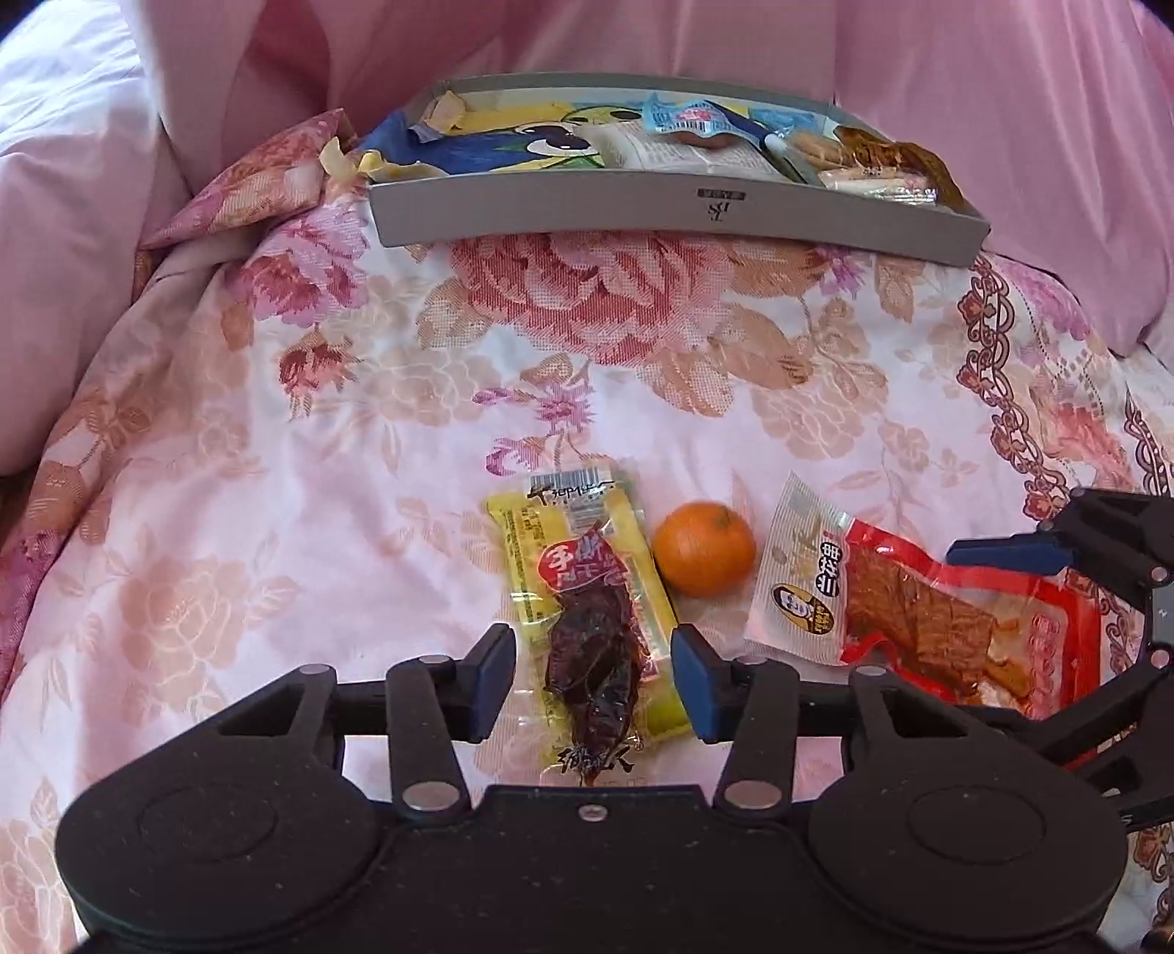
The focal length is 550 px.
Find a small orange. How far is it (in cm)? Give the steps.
Position in the image: (703, 547)
Opposite edges: (686, 502), (723, 596)
Span in the image = √((723 − 686)² + (596 − 502)²) = 101 px
True span ≈ 3.5 cm
Depth = focal length × true span ÷ span in the image = 550 × 3.5 ÷ 101 = 19.1 cm
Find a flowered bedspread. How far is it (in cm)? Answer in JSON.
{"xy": [294, 456], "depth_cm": 22.0}
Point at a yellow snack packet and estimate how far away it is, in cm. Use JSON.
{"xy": [588, 595], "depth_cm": 17.6}
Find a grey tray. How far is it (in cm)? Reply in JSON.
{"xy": [683, 213], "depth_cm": 23.6}
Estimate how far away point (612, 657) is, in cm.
15.1
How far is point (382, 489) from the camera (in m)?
0.214
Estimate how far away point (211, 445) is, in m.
0.231
